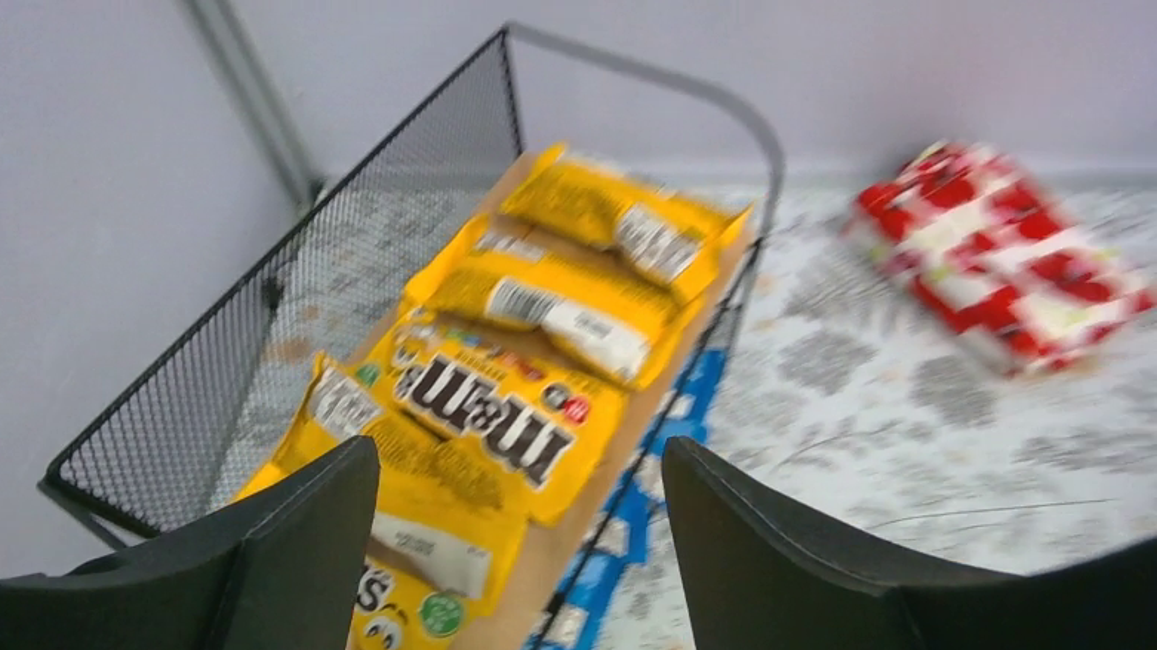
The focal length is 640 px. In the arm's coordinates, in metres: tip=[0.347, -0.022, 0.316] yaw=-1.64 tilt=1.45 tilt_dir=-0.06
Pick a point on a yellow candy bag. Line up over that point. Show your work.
Yellow candy bag: at (670, 236)
Where the gripper would land: (546, 584)
Gap right in the image ≈ 0.063 m
Gap up in the image ≈ 0.157 m
Image right, in the arm's axes = (cos(yaw), sin(yaw)) = (cos(-1.64), sin(-1.64)) = (-0.069, -0.998)
Image up, in the arm's axes = (-sin(yaw), cos(yaw)) = (0.998, -0.069)
Move = gap right · image right + gap up · image up = 0.063 · (-0.069, -0.998) + 0.157 · (0.998, -0.069) = (0.152, -0.074) m
Goal = tip + move = (0.347, -0.022) + (0.152, -0.074) = (0.499, -0.096) m
Distance to move = √(0.152² + (-0.074)²) = 0.169 m
Lined up before moving (within 0.02 m)? 0.169 ≥ 0.02, so no
